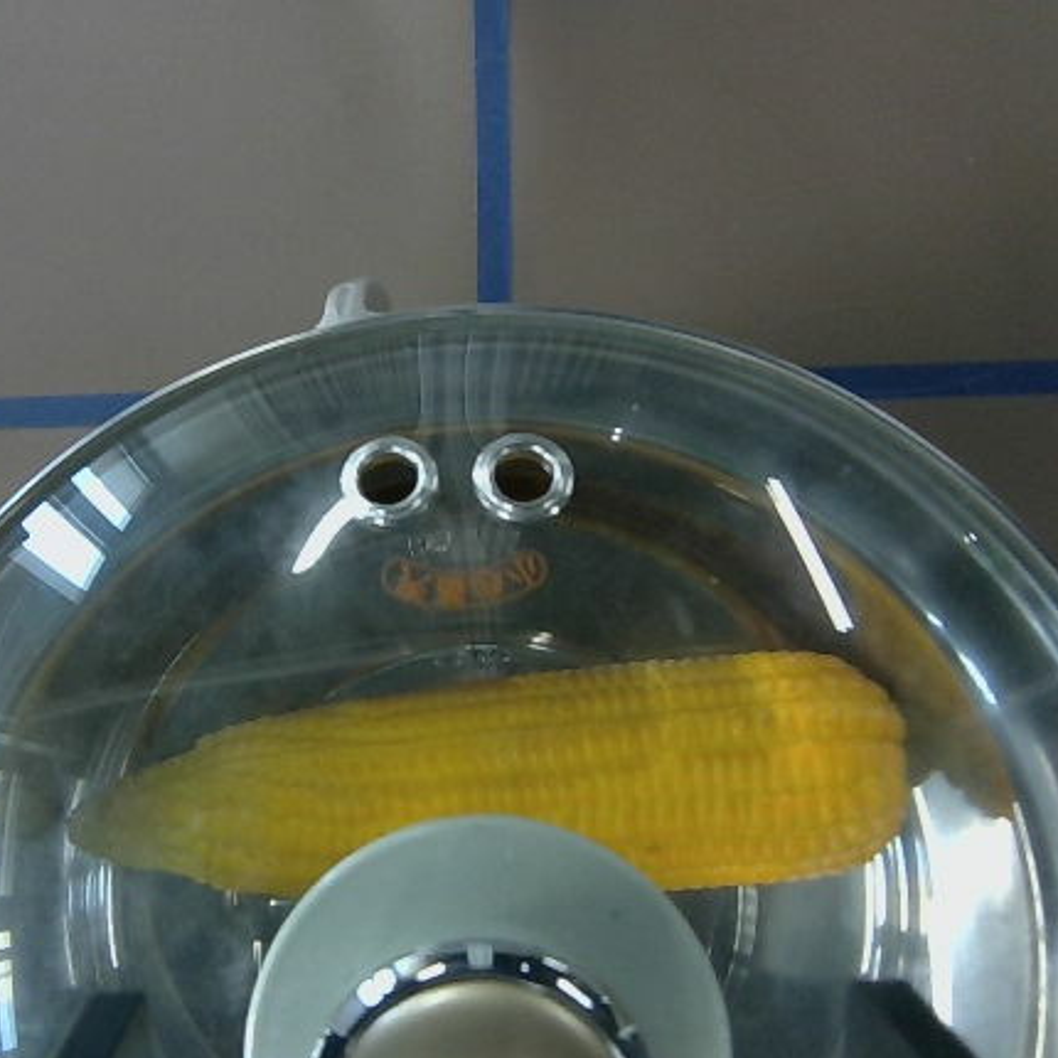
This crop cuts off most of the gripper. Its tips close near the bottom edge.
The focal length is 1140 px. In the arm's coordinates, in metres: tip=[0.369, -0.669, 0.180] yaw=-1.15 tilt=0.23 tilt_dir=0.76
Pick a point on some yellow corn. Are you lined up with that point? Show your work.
Yellow corn: pixel (746, 768)
Spot straight below the gripper: (490, 1010)
Offset right in the image ≈ 0.051 m
Offset up in the image ≈ 0.031 m
Image right, in the arm's axes = (cos(yaw), sin(yaw)) = (cos(-1.15), sin(-1.15)) = (0.408, -0.913)
Image up, in the arm's axes = (-sin(yaw), cos(yaw)) = (0.913, 0.408)
Move = offset right × image right + offset up × image up = 0.051 × (0.408, -0.913) + 0.031 × (0.913, 0.408) = (0.049, -0.034) m
Goal = tip + move = (0.369, -0.669) + (0.049, -0.034) = (0.418, -0.703) m
Length of the move = √(0.049² + (-0.034)²) = 0.060 m
Lined up (within 0.02 m)? 0.060 ≥ 0.02, so no
